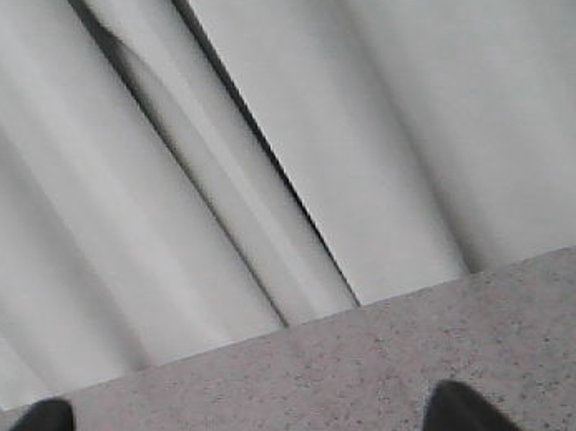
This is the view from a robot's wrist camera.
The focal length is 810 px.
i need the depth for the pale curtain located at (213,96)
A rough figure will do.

Approx. 62 centimeters.

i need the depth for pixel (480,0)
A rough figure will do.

Approx. 55 centimeters.

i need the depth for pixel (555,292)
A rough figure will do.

Approx. 56 centimeters.

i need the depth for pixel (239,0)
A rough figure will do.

Approx. 58 centimeters.

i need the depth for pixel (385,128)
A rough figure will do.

Approx. 61 centimeters.

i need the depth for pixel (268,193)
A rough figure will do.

Approx. 65 centimeters.

